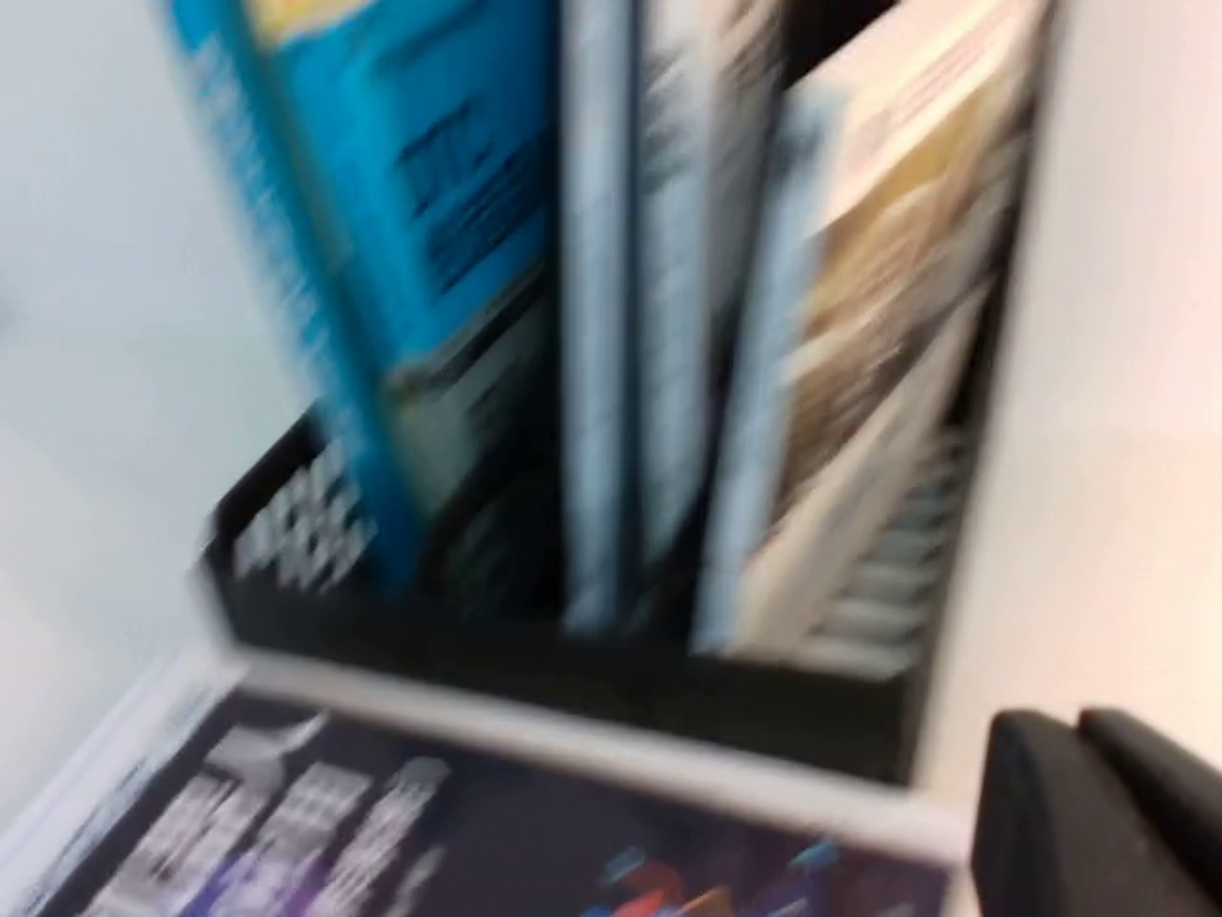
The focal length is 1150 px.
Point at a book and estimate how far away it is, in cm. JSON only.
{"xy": [239, 106], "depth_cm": 35.6}
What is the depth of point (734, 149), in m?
0.36
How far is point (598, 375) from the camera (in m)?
0.38
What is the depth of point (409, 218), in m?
0.39
